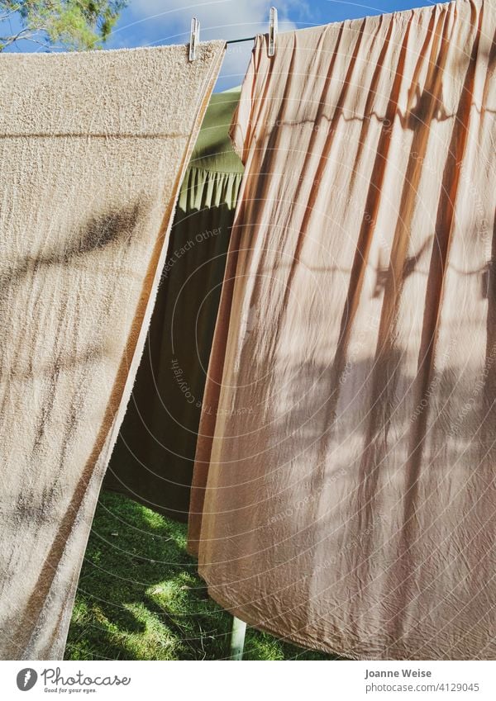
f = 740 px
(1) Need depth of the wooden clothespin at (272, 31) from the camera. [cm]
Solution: 115.2 cm
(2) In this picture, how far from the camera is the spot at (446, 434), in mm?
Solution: 1026 mm
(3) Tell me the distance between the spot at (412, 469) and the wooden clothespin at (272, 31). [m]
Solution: 0.703 m
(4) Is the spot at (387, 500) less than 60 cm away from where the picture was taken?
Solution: no
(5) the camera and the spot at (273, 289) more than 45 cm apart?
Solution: yes
